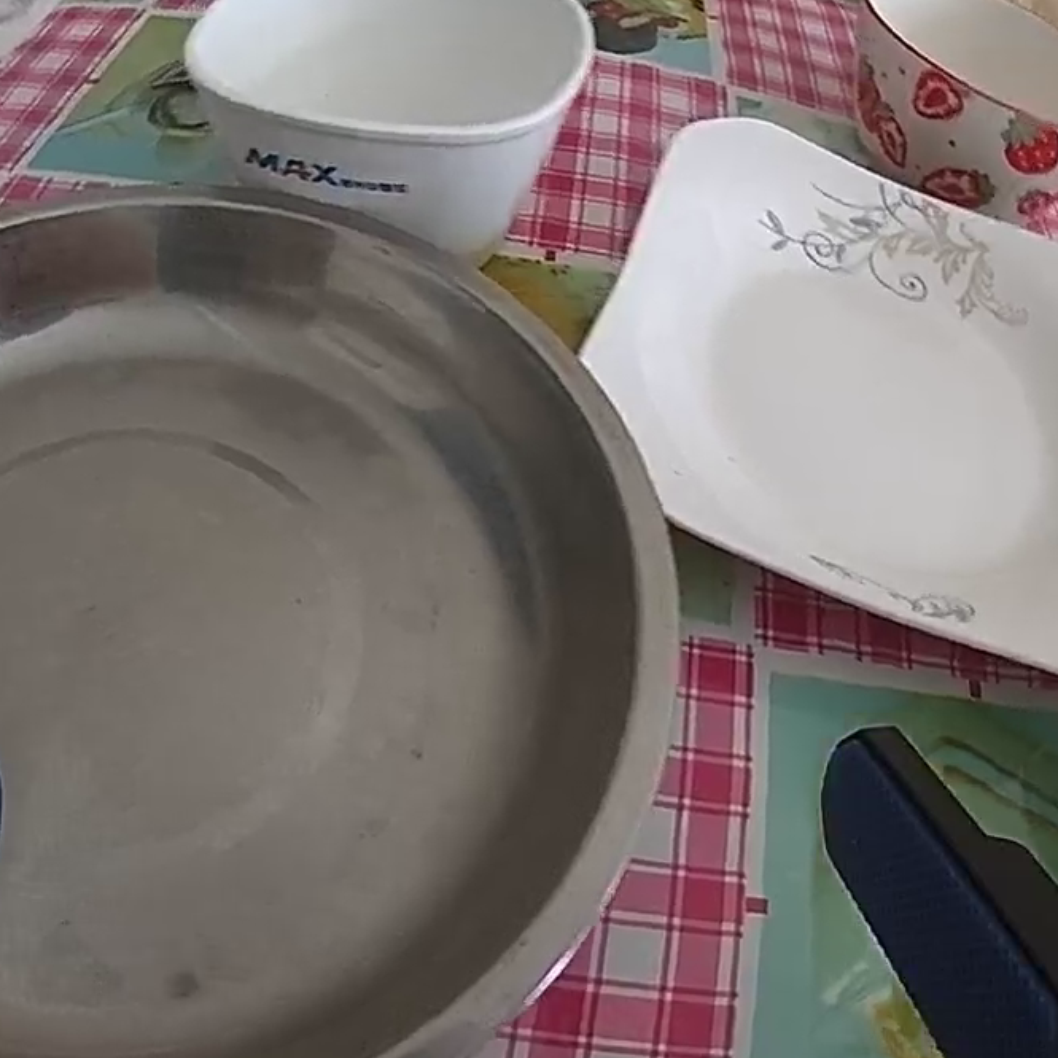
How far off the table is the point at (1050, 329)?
~1.6 centimeters
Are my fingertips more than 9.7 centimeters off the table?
no
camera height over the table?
~19.1 centimeters
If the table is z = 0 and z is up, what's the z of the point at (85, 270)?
~1.9 centimeters
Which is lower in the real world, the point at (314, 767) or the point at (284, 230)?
the point at (314, 767)
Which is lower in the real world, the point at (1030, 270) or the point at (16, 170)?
the point at (16, 170)
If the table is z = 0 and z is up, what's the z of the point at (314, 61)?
~2.3 centimeters
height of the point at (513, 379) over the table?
~2.5 centimeters
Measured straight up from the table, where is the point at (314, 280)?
~2.0 centimeters
